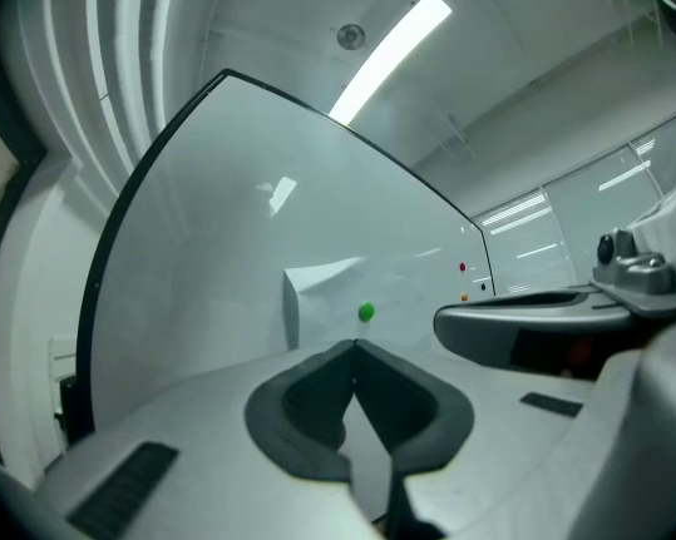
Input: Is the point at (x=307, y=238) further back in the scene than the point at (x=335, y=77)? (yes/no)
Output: no
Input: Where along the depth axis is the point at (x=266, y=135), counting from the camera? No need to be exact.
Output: 272 millimeters
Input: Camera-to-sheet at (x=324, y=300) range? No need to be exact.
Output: 256 millimeters
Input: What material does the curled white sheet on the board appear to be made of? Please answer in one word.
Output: Paper
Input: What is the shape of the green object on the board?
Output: The green object is round.
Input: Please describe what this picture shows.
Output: The picture shows a wide-angle view past a grey and black gripper towards a black-framed whiteboard bearing a curled white sheet and several small coloured objects, in a room with bright ceiling lighting.
